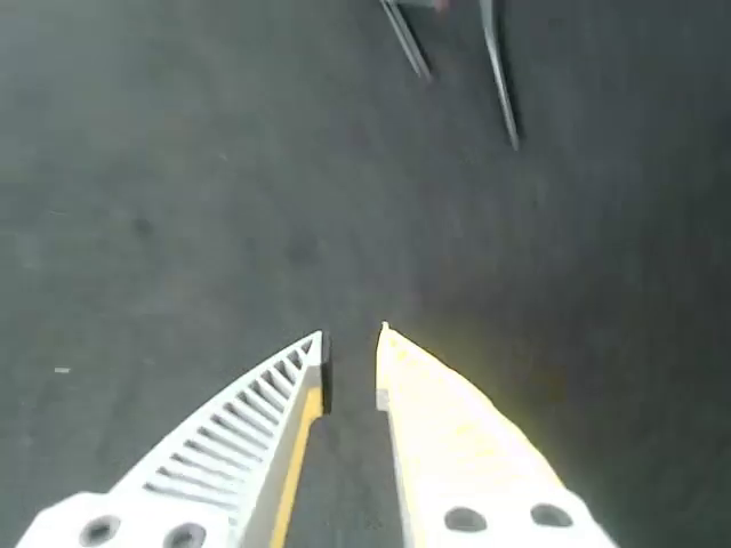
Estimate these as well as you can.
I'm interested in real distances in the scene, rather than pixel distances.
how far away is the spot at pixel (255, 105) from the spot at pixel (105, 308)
9.8 centimetres

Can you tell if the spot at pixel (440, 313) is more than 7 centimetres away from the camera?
Yes

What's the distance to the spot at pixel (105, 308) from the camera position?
20.3 centimetres

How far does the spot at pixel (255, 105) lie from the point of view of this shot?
19.6 centimetres

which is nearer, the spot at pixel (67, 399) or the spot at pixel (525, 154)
The spot at pixel (525, 154)

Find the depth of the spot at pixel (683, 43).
15.5 centimetres

